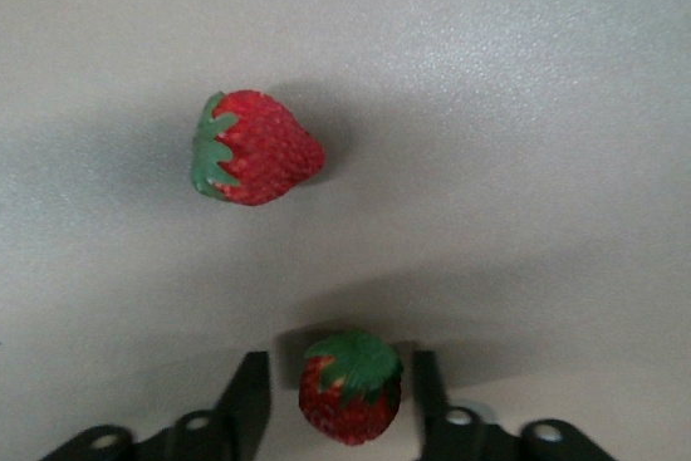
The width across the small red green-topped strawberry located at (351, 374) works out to 3.1 cm.
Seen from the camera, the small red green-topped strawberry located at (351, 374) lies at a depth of 14.4 cm.
